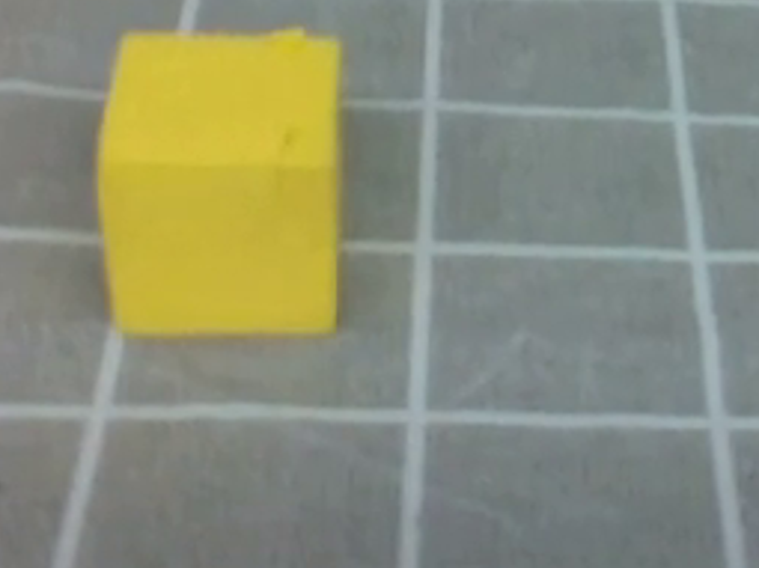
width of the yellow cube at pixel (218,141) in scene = 3.5 cm
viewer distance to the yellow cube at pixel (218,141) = 27.7 cm
